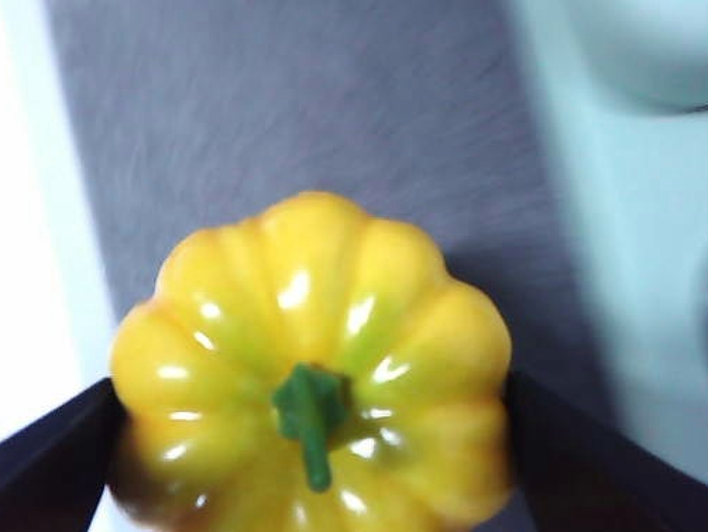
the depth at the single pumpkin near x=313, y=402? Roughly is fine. Around 10 cm.
